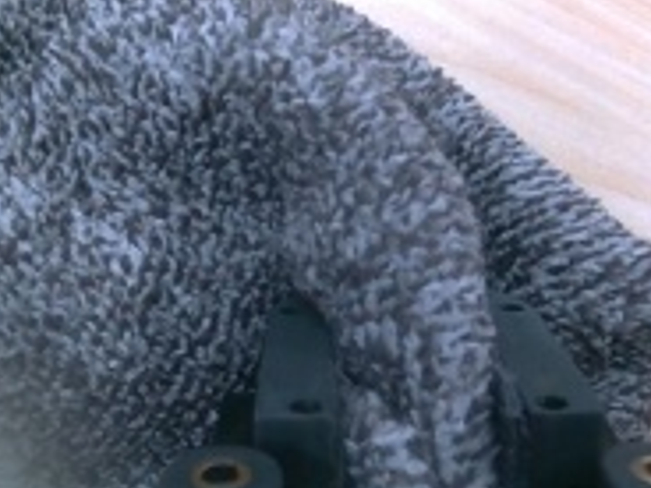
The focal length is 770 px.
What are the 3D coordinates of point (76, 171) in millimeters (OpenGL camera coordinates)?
(-29, 8, -92)

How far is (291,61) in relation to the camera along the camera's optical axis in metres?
0.096

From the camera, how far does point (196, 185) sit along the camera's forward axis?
9.5cm

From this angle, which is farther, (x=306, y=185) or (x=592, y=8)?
(x=592, y=8)

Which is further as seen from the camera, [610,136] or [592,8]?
[592,8]

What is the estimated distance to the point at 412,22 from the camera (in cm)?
19.4

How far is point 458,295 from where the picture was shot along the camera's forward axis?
0.083m

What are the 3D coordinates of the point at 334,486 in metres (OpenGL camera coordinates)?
(0.001, -0.023, -0.073)

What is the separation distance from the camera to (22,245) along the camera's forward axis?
0.286 feet

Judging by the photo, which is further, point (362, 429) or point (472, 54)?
point (472, 54)

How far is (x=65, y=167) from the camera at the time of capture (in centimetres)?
9.1

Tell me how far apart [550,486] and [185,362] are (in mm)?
45

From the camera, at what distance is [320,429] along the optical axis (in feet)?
0.237

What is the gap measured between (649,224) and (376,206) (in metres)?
0.100

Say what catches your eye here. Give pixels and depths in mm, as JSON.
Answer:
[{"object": "grey terry cloth", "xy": [185, 203], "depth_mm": 95}]

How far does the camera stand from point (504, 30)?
194 millimetres

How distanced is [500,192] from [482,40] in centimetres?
9.6

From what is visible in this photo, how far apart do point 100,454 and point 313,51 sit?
56 millimetres
